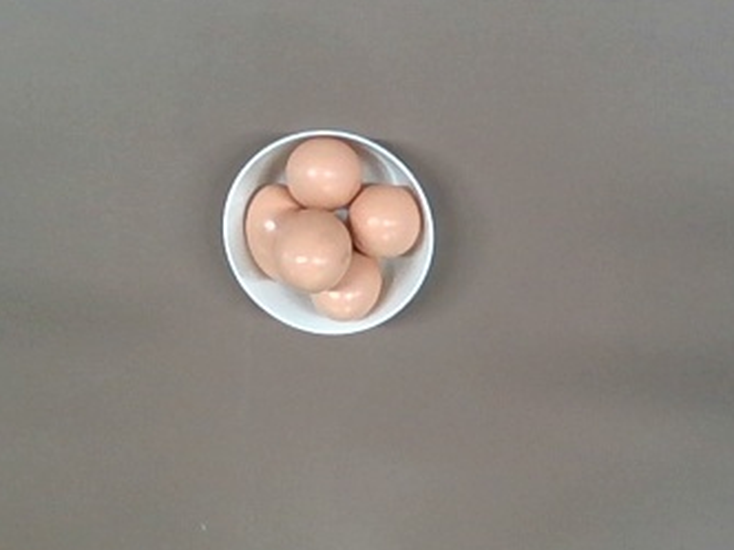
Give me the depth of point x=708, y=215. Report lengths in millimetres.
506 millimetres
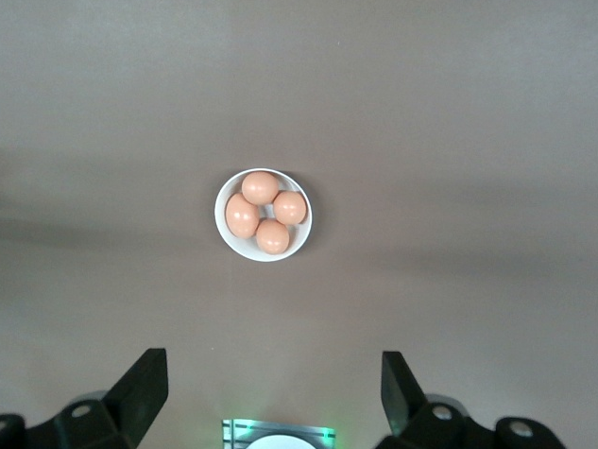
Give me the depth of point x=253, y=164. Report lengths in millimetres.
472 millimetres
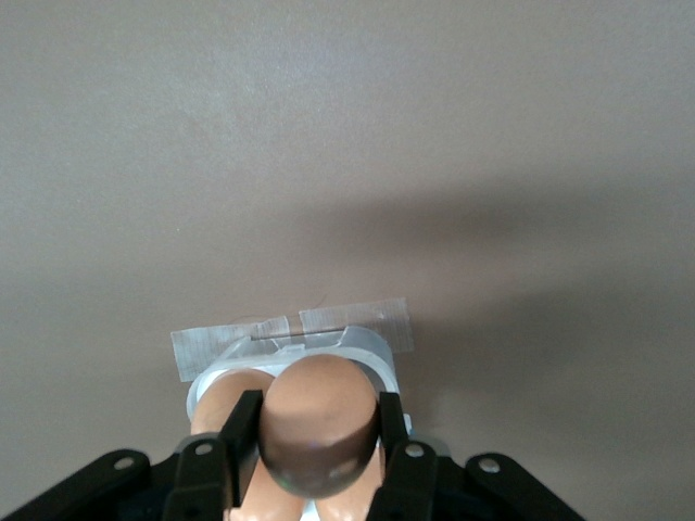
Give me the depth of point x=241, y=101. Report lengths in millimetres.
202 millimetres
